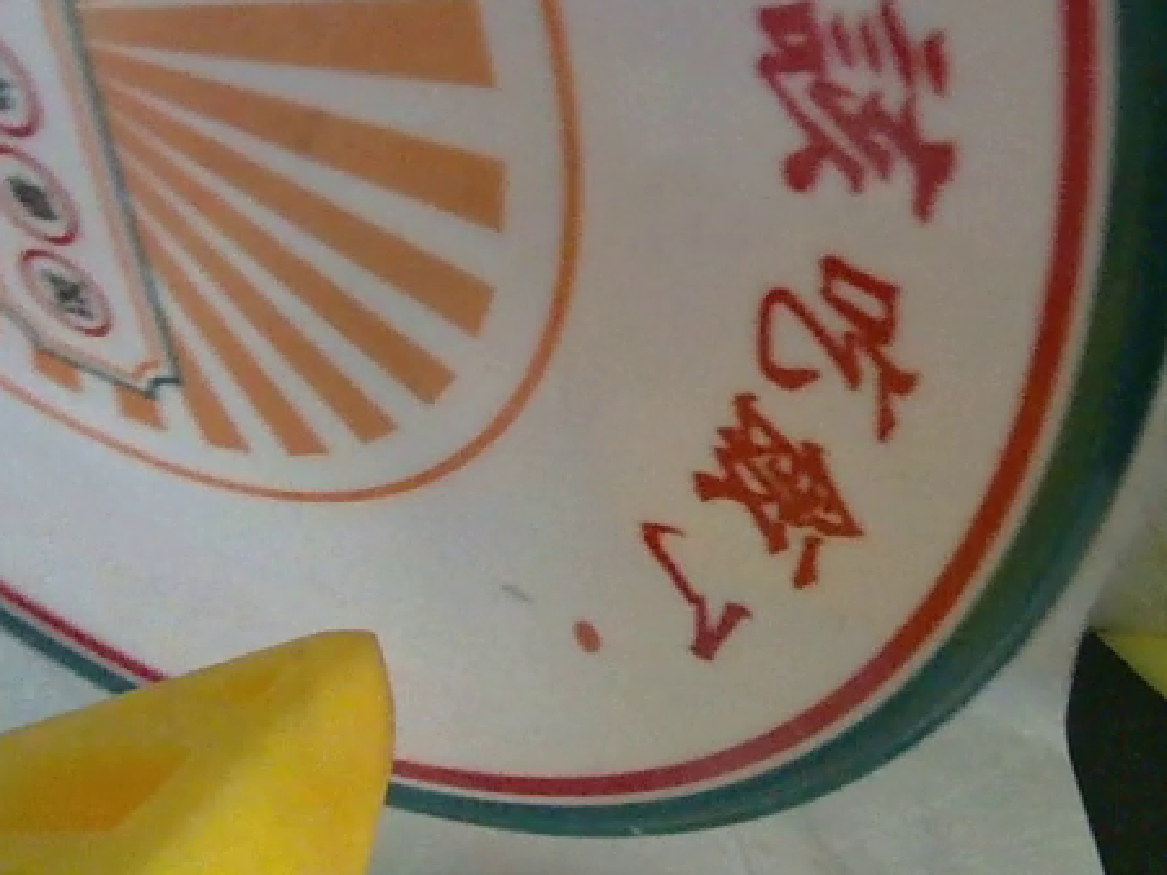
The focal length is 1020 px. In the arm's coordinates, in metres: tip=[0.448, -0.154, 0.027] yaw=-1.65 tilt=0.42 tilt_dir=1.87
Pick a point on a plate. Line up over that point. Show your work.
Plate: at (552, 166)
Where the gripper would land: (760, 618)
Gap right in the image ~ -0.018 m
Gap up in the image ~ 0.046 m
Image right, in the arm's axes = (cos(yaw), sin(yaw)) = (cos(-1.65), sin(-1.65)) = (-0.079, -0.997)
Image up, in the arm's axes = (-sin(yaw), cos(yaw)) = (0.997, -0.079)
Move = gap right * image right + gap up * image up = -0.018 * (-0.079, -0.997) + 0.046 * (0.997, -0.079) = (0.047, 0.014) m
Target = tip + move = (0.448, -0.154) + (0.047, 0.014) = (0.495, -0.140) m
Distance to move = sqrt(0.047**2 + 0.014**2) = 0.049 m
Lined up before the move (within 0.02 m)? 0.049 >= 0.02, so no
